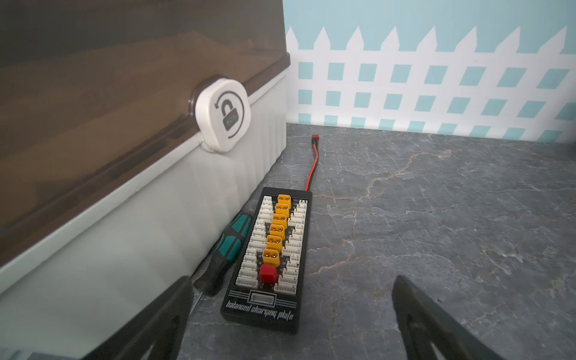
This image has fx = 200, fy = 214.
* **fingertip aim correction toward the connector board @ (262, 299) (mm; count right and up as positive):** [-24, -80]
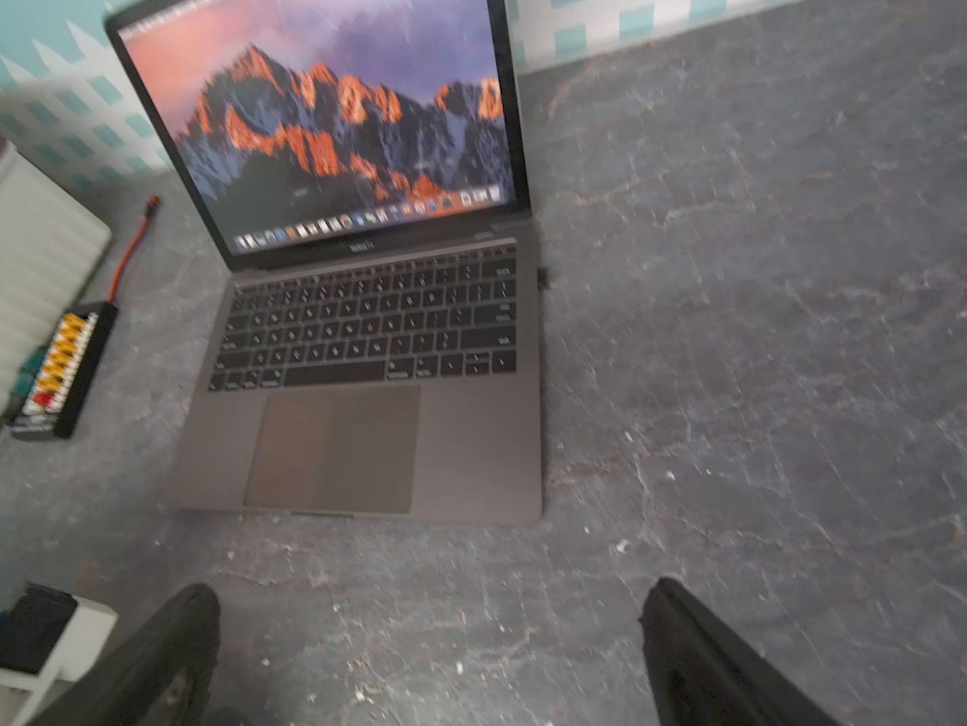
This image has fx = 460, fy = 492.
* **fingertip aim correction toward the laptop (mm; use signs: + is right and up):** [-83, +107]
